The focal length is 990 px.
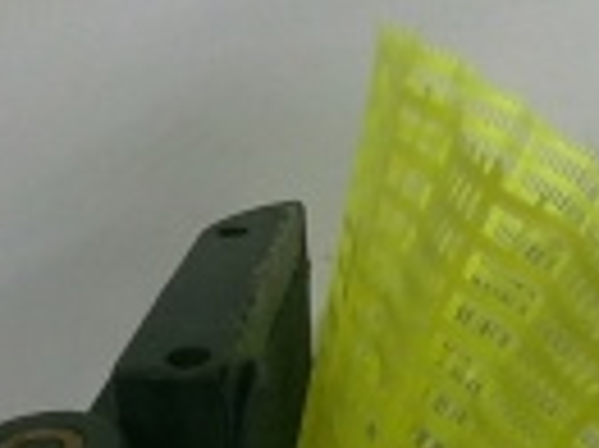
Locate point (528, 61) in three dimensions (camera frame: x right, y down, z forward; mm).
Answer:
(29, -20, 125)

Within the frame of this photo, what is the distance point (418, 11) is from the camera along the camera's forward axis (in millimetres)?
126

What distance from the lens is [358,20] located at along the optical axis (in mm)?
126

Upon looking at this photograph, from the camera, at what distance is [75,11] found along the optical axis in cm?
12.7

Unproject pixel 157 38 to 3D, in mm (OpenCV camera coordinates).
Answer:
(-17, -22, 126)

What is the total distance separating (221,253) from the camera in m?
0.099

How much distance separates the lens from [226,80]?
0.125 metres

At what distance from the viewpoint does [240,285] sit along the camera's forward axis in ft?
0.298

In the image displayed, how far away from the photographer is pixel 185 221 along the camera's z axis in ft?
0.403

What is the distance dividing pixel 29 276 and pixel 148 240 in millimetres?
14

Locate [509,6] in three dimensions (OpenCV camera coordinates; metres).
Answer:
(0.027, -0.027, 0.125)

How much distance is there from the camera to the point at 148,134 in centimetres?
12.4

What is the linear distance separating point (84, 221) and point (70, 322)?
12 millimetres

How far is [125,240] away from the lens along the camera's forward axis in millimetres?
123
